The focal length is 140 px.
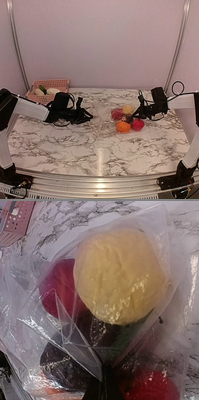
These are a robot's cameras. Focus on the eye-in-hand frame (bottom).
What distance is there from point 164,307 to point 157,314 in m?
0.010

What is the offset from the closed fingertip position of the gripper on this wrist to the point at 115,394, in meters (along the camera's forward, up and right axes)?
(-0.033, 0.004, 0.008)

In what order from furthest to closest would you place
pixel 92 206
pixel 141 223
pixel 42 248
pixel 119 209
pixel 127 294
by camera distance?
pixel 42 248 → pixel 92 206 → pixel 119 209 → pixel 141 223 → pixel 127 294

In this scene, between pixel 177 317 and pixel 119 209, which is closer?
pixel 177 317

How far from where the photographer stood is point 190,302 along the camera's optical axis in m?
0.113

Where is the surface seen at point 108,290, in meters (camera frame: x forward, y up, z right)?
(0.100, 0.007, 0.006)

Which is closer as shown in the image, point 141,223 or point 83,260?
point 83,260

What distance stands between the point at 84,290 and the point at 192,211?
0.448 feet

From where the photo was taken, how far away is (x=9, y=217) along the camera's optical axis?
32.4 cm

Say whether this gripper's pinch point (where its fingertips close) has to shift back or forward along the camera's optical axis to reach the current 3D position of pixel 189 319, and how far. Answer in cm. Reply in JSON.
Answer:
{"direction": "forward", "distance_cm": 1.9}

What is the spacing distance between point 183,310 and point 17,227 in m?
0.480

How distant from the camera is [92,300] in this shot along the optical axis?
0.104m

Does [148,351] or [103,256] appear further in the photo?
[148,351]

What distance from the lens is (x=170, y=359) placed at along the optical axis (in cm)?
12.2

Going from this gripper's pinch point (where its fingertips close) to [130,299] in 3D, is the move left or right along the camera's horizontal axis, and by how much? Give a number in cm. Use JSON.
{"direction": "right", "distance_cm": 2.0}

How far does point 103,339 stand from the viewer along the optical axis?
0.106 metres

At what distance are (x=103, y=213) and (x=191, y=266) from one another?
5.71 inches

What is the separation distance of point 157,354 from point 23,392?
1.706 feet

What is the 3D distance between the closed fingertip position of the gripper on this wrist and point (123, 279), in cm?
6.8

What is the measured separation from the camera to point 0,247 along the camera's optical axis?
0.623 meters

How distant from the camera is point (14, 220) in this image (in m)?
0.342

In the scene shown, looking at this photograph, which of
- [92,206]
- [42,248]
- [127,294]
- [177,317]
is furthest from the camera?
[42,248]

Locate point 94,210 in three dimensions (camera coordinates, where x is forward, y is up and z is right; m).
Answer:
(0.195, 0.141, -0.007)

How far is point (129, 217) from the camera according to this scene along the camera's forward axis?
155mm

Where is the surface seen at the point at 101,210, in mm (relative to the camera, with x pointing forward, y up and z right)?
(185, 135, 3)

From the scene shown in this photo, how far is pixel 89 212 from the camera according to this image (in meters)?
0.202

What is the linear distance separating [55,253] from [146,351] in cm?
23.0
